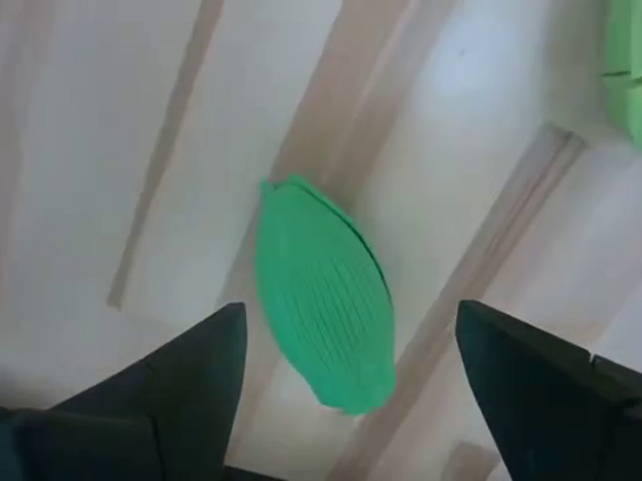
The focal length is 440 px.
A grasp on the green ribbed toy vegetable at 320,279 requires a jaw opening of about 0.043 metres.
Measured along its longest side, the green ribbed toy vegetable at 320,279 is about 0.090 metres.
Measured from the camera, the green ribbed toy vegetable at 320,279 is 0.151 metres away.
